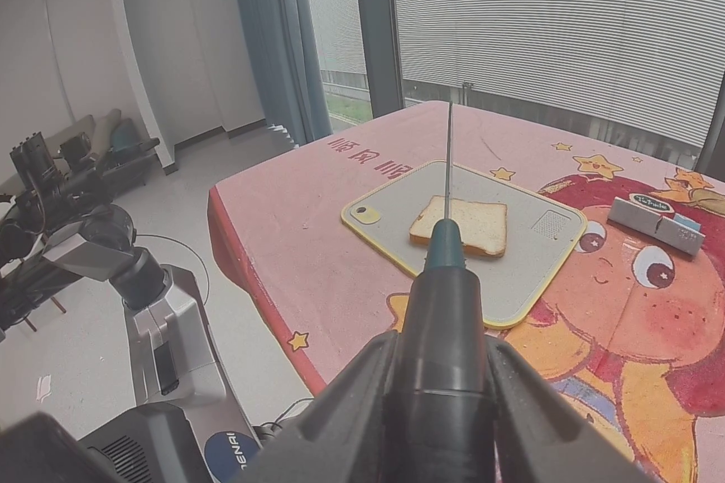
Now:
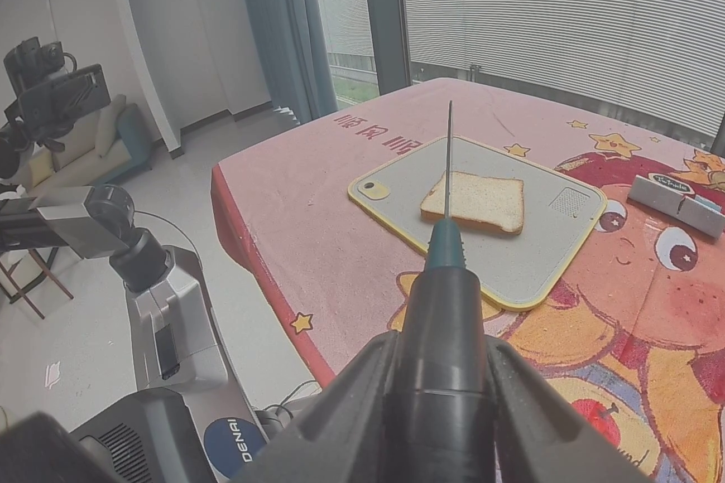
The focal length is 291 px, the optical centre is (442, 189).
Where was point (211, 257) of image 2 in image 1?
[208, 277]
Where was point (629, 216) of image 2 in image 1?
[609, 237]
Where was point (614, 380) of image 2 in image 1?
[589, 392]
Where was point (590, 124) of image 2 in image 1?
[575, 145]
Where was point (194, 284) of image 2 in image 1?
[192, 302]
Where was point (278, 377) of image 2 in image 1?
[274, 394]
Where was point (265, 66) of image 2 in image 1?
[260, 84]
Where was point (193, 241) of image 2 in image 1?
[190, 260]
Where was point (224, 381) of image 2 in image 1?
[222, 397]
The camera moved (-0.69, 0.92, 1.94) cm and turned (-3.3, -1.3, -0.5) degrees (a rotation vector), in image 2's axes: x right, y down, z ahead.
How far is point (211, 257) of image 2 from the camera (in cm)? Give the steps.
Same point in image 1: (208, 277)
Lens distortion: too large to triangulate
Depth by eye: about 126.8 cm
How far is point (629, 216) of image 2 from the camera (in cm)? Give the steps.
Same point in image 1: (609, 237)
Lens distortion: too large to triangulate
Depth by eye: about 28.5 cm
